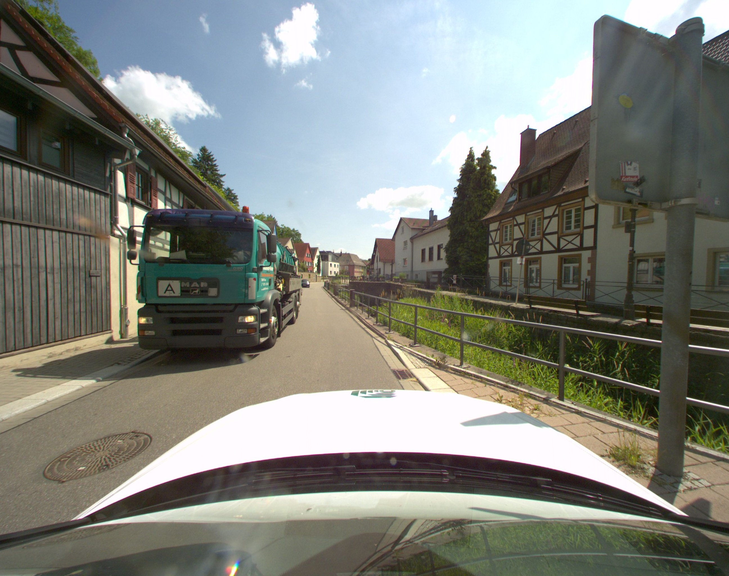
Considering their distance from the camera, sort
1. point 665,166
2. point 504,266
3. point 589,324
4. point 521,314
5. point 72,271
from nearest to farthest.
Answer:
point 665,166
point 72,271
point 589,324
point 521,314
point 504,266

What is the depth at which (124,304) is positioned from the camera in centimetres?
704

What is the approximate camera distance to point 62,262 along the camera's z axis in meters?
5.56

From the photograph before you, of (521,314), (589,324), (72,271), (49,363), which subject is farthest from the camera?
(521,314)

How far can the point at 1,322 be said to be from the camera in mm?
4577

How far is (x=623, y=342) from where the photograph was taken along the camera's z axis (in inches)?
250

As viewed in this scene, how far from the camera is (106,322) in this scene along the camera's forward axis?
6537 millimetres

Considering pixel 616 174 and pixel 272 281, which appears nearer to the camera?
pixel 616 174

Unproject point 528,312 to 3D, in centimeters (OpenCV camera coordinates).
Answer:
(518, 85, 888)

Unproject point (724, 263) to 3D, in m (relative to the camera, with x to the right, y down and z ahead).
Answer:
(12.86, -0.81, 9.87)

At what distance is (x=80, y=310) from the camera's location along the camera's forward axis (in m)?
5.94

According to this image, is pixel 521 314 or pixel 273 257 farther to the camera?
pixel 521 314

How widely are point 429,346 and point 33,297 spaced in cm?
807

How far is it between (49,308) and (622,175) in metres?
8.87

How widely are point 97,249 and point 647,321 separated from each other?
12549 mm

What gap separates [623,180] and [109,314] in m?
9.52

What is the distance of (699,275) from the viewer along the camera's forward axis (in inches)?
398

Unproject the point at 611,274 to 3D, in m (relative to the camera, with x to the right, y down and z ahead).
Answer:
(11.29, -0.57, 12.76)

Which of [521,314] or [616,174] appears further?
[521,314]

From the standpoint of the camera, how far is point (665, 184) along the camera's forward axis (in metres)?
2.06

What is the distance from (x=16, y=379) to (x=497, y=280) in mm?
21911

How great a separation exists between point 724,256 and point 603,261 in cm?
366

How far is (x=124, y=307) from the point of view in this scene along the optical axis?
275 inches
